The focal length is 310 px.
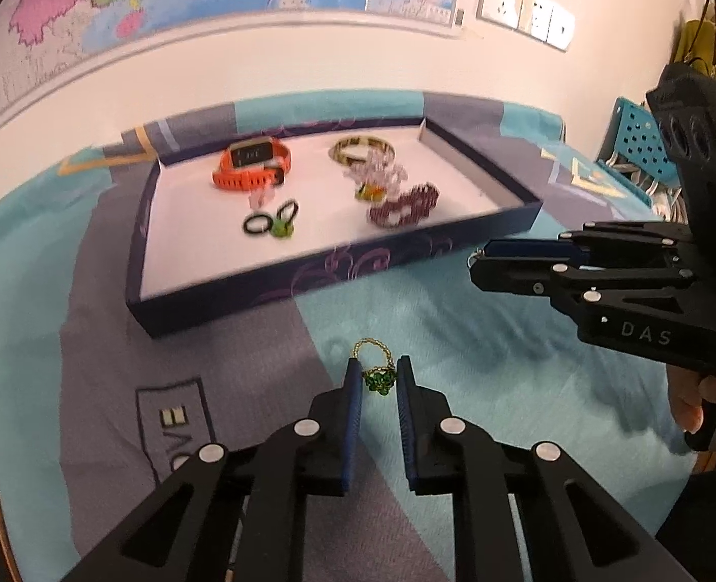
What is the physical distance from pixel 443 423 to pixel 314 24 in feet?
1.32

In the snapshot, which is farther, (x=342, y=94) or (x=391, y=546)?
(x=342, y=94)

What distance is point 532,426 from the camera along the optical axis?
0.13m

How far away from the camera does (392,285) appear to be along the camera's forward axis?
18.9cm

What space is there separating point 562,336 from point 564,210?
0.18m

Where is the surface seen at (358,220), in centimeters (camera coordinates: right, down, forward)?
(0.0, -5.2, 22.6)

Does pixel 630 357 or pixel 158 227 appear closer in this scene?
pixel 630 357

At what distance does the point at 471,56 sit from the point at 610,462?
519 mm

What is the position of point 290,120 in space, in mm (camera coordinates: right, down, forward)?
(-84, -203, 329)

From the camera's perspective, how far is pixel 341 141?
29.9 centimetres

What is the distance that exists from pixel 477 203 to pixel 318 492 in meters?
0.26

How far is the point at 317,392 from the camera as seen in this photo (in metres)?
0.14

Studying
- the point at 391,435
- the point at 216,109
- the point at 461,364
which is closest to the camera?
the point at 391,435

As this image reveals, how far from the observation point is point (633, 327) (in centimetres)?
7.6

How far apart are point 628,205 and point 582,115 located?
38.6 cm

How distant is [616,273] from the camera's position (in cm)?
9.3

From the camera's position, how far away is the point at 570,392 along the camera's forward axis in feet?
0.47

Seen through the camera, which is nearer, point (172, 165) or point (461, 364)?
point (461, 364)

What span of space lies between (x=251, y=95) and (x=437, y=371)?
35.5 centimetres

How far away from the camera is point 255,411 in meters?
0.13

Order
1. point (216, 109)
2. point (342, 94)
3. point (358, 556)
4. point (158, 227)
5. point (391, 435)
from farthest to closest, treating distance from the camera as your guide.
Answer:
1. point (342, 94)
2. point (216, 109)
3. point (158, 227)
4. point (391, 435)
5. point (358, 556)

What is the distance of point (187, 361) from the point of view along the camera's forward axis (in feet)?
0.47

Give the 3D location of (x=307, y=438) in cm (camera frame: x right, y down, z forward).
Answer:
(-1.3, 3.8, 7.4)
